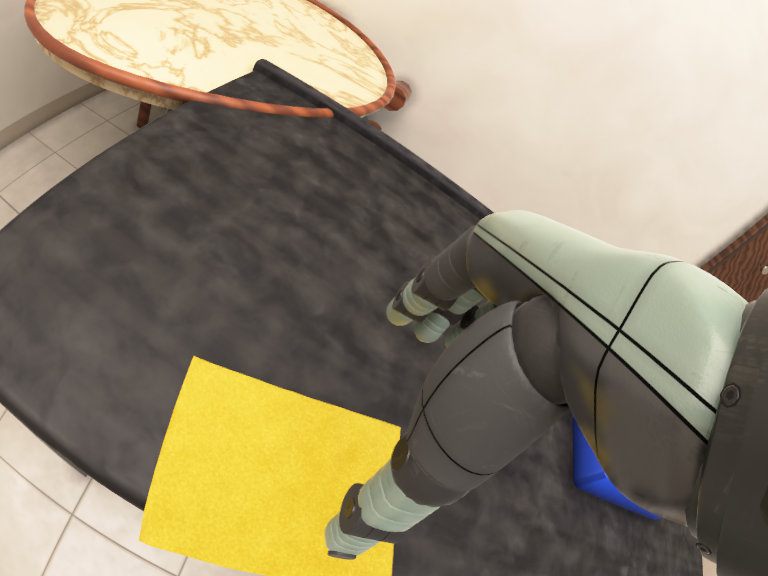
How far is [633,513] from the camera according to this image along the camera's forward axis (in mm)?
516

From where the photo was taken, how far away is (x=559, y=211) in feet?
4.75

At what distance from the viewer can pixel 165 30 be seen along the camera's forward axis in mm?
585

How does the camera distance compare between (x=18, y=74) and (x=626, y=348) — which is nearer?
(x=626, y=348)

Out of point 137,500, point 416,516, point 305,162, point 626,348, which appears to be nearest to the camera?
point 626,348

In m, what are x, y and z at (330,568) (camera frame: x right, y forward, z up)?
(-0.045, 0.273, -0.237)

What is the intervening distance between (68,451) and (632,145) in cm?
163.4

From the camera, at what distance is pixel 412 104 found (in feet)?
4.34

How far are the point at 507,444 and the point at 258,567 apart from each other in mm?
269

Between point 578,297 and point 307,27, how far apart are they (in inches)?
45.55

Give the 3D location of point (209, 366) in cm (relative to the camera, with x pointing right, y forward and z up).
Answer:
(-15.5, 32.2, -7.0)

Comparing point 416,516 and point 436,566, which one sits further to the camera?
point 436,566

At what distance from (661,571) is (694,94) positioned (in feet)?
4.70

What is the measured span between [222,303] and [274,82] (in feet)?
1.62

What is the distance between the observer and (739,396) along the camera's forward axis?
0.04m

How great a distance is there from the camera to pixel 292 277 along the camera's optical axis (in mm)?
430

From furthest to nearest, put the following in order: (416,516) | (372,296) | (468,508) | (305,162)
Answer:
(305,162) → (372,296) → (468,508) → (416,516)

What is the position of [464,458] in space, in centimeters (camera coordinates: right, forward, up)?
(2.1, 9.7, -4.5)

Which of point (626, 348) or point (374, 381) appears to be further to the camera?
point (374, 381)

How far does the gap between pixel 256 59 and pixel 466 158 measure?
92.9 centimetres

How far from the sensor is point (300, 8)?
101.7 centimetres

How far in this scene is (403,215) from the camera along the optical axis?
61.4 cm

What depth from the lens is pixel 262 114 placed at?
57.4 cm
